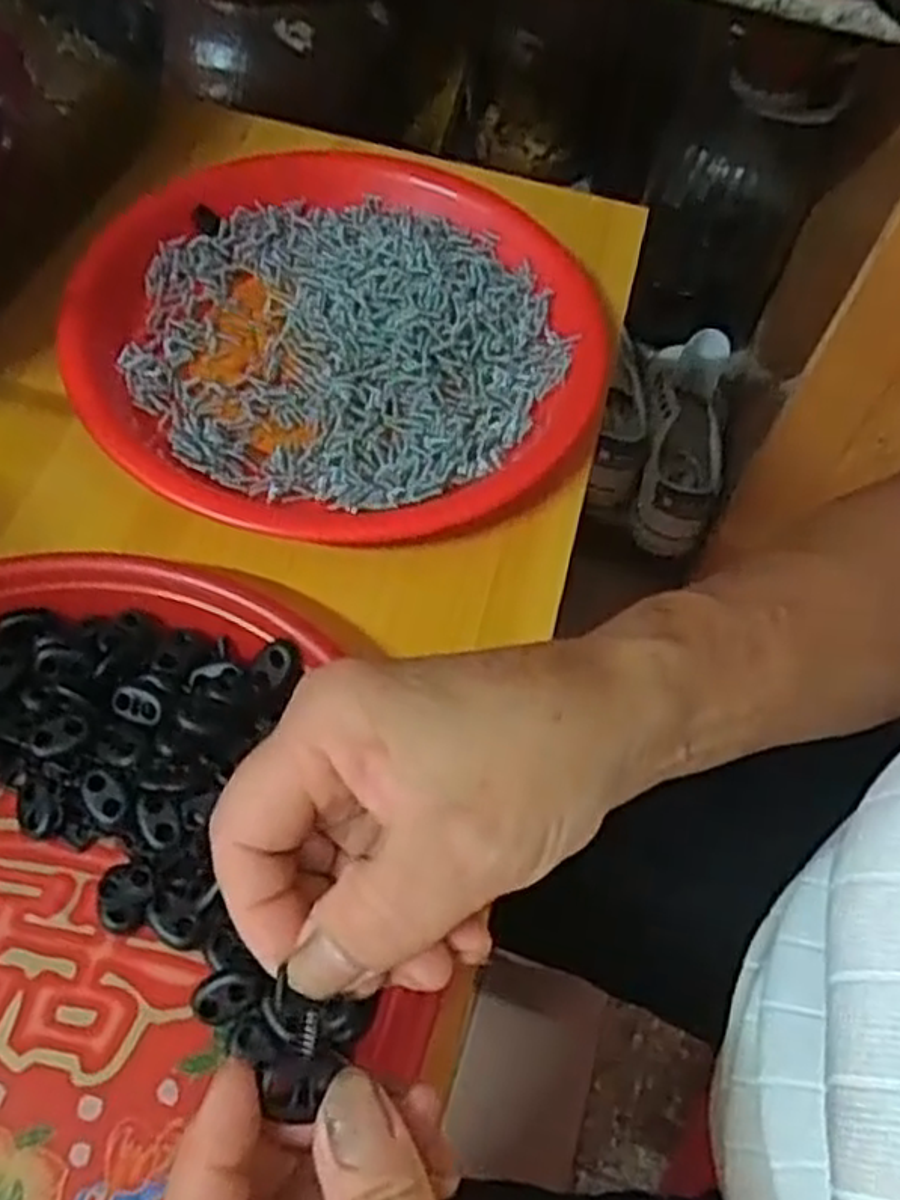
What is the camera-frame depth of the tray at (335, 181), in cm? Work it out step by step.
Edges: (55, 347), (609, 347)
Physical span parallel to the image plane ≈ 24.0 cm
Span in pixels = 609 - 55 = 554 px
Focal length ≈ 1000 px
Depth = focal length · physical span / span in pixels = 1000 · 24.0 / 554 = 43.3 cm
